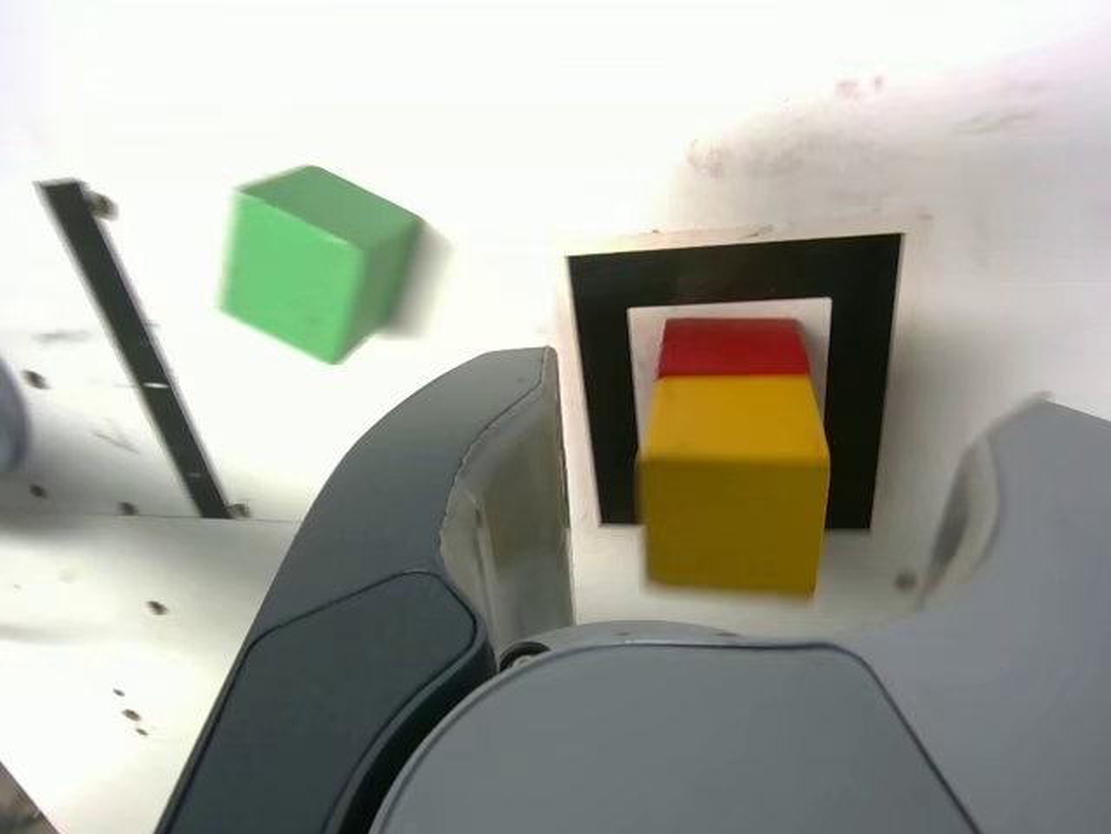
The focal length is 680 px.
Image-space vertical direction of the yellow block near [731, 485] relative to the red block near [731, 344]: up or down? down
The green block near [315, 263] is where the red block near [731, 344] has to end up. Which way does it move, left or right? left
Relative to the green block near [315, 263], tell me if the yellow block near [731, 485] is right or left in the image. right
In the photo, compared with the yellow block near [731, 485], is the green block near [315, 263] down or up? up
